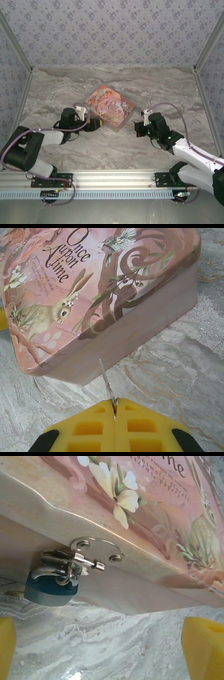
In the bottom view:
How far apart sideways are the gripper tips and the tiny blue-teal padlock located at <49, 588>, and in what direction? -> 0.9 inches to the left
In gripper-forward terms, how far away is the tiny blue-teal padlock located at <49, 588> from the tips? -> 0.8 inches
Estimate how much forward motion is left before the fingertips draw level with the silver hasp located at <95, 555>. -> 0.3 inches
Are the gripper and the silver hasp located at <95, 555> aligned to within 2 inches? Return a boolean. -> True
